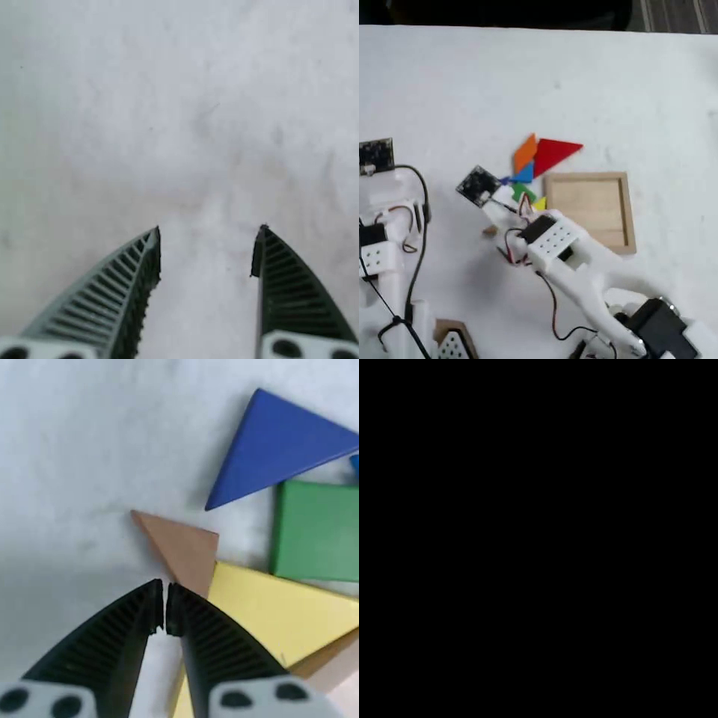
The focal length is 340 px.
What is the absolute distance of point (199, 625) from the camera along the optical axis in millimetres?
102

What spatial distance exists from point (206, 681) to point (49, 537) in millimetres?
99

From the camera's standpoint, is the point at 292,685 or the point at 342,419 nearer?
the point at 292,685

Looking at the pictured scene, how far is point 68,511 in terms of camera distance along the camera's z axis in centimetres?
14.8

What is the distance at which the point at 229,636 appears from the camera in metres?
0.097

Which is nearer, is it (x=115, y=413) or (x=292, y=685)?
(x=292, y=685)

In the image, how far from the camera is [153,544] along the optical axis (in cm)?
14.5

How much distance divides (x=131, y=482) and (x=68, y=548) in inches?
1.58

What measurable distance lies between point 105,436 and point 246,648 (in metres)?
0.103

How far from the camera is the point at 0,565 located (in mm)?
150

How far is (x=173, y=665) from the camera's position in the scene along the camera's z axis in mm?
157

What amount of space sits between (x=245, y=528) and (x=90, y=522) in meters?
0.069

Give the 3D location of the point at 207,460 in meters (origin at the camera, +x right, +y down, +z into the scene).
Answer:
(0.012, -0.034, 0.146)

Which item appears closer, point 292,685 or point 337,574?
point 292,685

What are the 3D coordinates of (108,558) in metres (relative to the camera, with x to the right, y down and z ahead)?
(-0.032, 0.009, 0.150)

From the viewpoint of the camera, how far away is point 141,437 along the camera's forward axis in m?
0.145

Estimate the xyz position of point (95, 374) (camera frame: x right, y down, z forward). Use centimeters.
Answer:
(-3.5, -6.8, 14.1)

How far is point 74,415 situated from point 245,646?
0.115 metres

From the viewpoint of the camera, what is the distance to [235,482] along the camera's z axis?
13.7 cm

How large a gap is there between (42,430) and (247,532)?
9.8 cm

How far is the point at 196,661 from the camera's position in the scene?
0.293 feet
